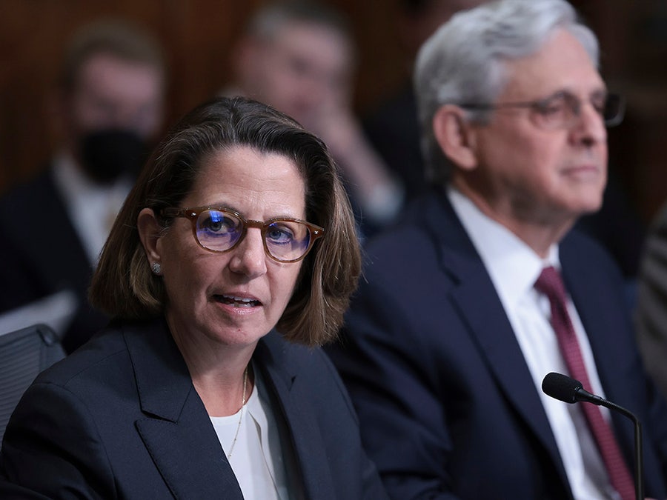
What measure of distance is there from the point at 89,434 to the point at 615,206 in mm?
4910

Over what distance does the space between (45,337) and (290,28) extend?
4668 mm

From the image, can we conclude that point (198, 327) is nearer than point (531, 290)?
Yes

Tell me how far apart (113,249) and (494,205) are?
146cm

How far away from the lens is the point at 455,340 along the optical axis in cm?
373

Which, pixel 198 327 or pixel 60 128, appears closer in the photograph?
pixel 198 327

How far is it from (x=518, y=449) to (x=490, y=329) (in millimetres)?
242

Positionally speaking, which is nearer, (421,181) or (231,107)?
(231,107)

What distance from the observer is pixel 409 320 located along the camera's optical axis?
3.69 m

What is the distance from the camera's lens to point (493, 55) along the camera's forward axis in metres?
4.11

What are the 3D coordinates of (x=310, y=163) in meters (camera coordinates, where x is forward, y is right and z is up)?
(2.87, -0.03, 0.12)

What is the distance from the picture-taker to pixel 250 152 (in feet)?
9.00

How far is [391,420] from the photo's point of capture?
3.55 metres

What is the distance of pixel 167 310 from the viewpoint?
289cm

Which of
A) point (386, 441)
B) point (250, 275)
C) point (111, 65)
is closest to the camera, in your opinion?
point (250, 275)

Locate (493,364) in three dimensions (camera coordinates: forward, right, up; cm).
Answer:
(374, 28, -20)

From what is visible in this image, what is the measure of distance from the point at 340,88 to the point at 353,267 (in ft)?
16.6

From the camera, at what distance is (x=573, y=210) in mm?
4035

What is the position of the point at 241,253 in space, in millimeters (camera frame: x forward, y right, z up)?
(2701, -117, -5)

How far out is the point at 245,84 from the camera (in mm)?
7758

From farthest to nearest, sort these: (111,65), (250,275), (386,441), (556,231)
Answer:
(111,65) → (556,231) → (386,441) → (250,275)

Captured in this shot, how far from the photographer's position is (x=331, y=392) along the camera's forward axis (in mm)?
3225

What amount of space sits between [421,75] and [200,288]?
1.73 m
